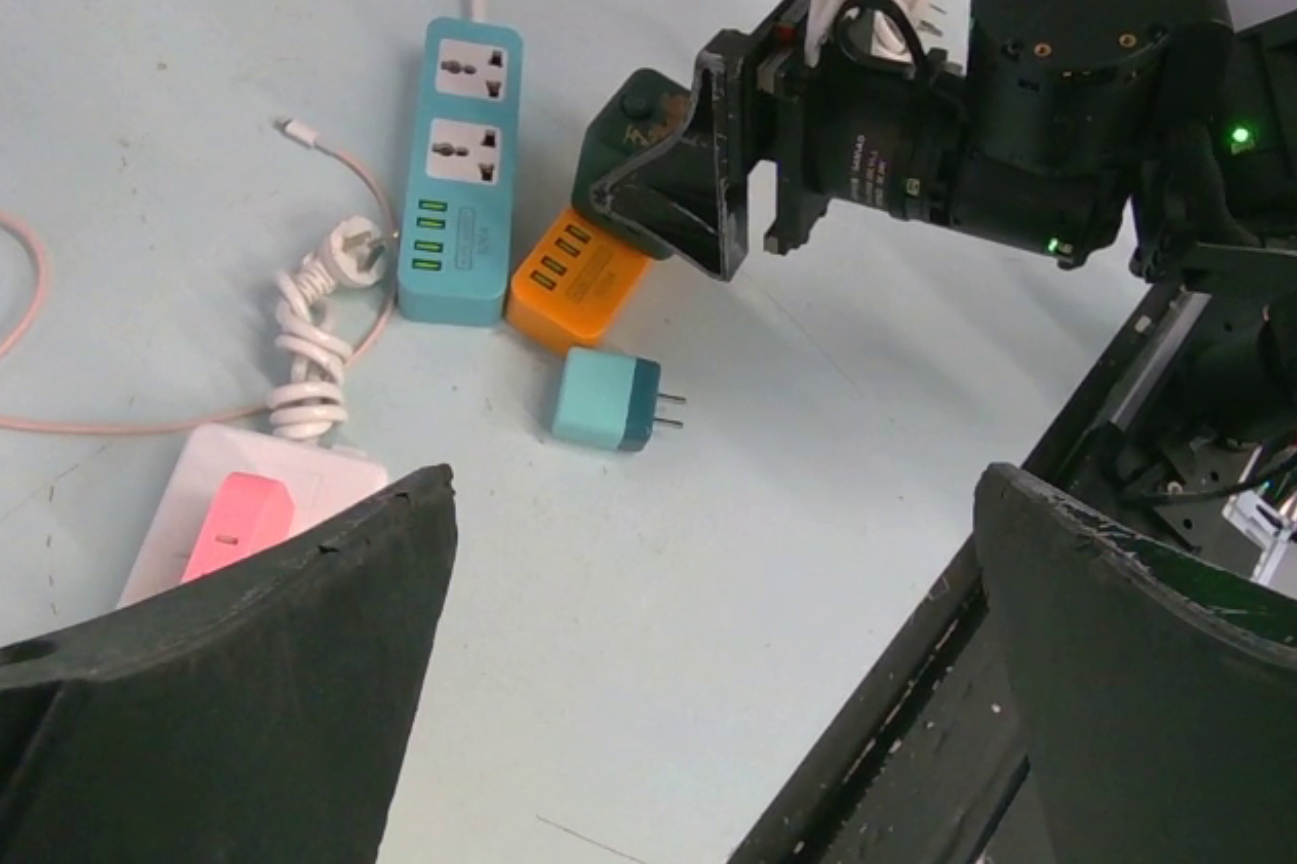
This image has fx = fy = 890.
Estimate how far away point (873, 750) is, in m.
0.414
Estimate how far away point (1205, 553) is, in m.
0.499
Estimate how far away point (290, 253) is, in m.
0.416
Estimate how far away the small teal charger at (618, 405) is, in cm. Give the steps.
True span ≈ 4.4 cm
Edges: (613, 447), (626, 354)
Apparent span = √((626 - 613)² + (447 - 354)²) = 94 px
Depth = focal length · true span / apparent span = 890 · 4.4 / 94 = 41.7 cm
